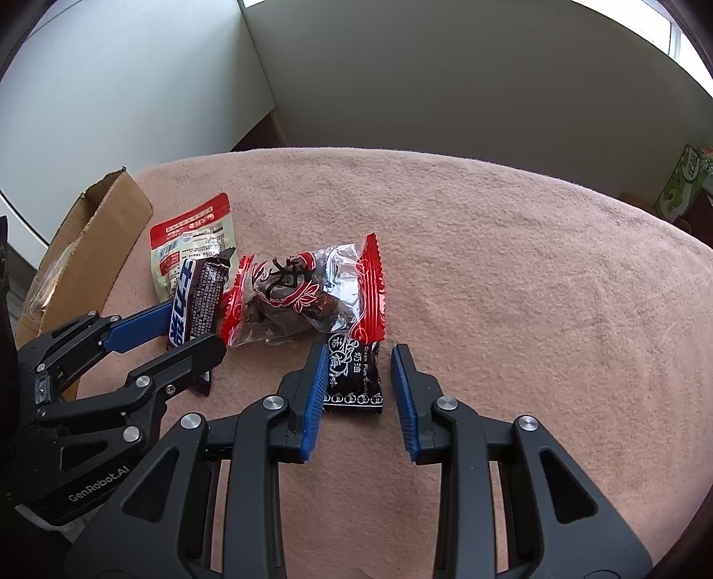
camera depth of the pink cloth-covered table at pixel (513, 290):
127 millimetres
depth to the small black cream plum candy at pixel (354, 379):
112 millimetres
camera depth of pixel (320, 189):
188 millimetres
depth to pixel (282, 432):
68 millimetres
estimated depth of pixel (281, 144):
715 millimetres
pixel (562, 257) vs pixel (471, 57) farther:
pixel (471, 57)
